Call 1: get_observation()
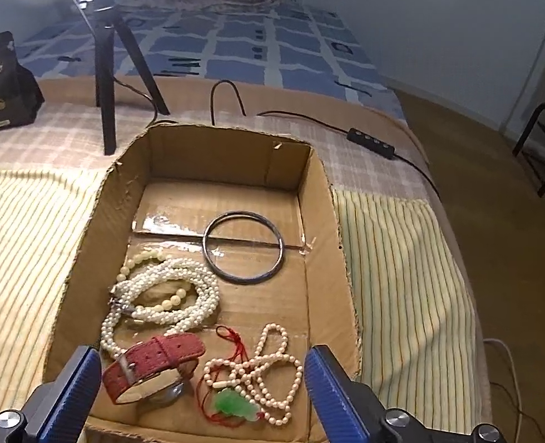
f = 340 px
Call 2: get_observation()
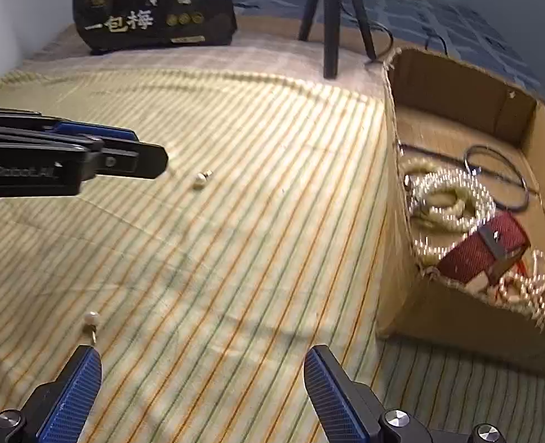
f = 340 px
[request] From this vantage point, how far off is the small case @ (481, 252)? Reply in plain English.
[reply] It's roughly 0.133 m from the lens.
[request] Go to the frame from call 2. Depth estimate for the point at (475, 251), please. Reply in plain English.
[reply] Looks like 0.135 m.
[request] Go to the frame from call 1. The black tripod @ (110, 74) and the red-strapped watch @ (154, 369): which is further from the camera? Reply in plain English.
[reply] The black tripod is deeper.
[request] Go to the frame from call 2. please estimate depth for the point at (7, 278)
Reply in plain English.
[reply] About 0.177 m.
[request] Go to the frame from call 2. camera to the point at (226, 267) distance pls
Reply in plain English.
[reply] Somewhere near 0.189 m.
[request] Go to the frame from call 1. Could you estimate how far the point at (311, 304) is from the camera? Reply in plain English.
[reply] It's about 0.263 m away.
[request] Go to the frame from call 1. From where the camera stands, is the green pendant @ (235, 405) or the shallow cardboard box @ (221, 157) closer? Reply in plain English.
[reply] It looks like the green pendant is nearer.
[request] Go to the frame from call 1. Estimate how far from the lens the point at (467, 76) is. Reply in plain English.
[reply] It's 1.476 m away.
